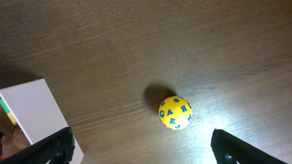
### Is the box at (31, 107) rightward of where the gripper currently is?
No.

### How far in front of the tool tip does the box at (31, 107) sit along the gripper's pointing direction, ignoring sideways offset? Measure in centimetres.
11.9

